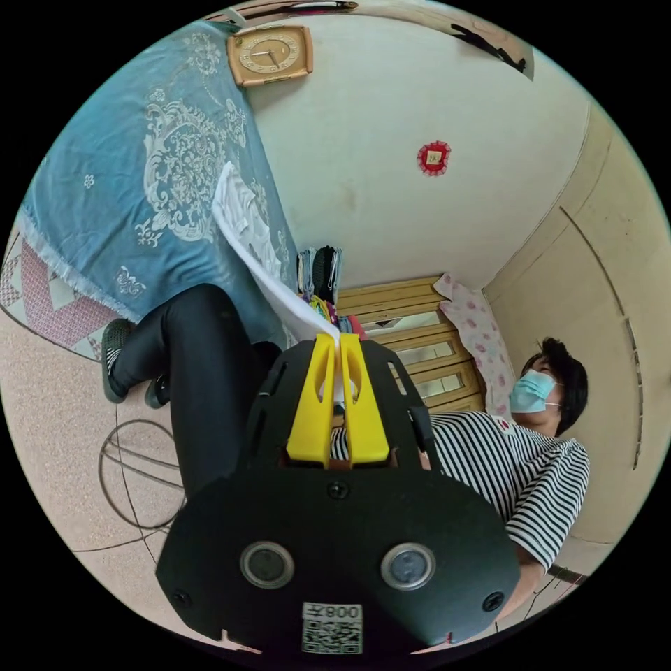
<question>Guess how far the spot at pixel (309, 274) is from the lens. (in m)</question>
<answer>Approximately 1.46 metres.</answer>
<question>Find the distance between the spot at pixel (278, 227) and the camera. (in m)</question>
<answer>Approximately 1.05 metres.</answer>
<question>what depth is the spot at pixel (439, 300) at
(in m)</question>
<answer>Approximately 2.14 metres.</answer>
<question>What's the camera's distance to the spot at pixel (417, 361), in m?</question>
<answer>Approximately 2.04 metres.</answer>
